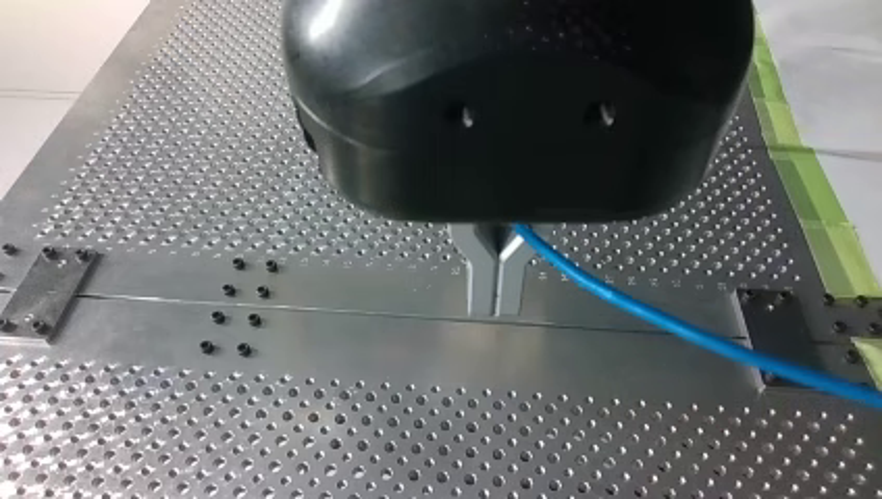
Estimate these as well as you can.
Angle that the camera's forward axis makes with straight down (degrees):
42
